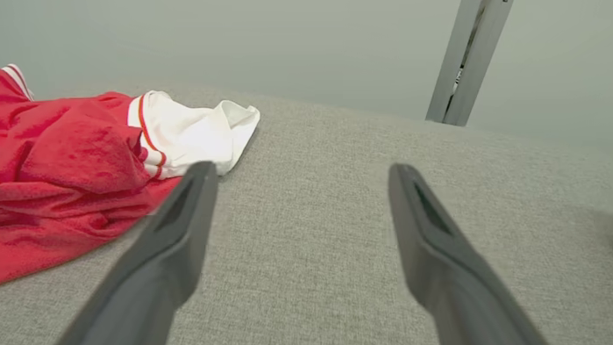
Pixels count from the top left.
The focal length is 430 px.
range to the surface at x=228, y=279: 25.2 centimetres
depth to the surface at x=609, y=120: 77.7 centimetres
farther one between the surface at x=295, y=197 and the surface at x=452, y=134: the surface at x=452, y=134
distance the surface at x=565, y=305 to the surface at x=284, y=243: 17.6 centimetres
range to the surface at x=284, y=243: 27.9 centimetres
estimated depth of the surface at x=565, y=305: 27.0 centimetres
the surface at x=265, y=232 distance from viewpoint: 28.6 centimetres
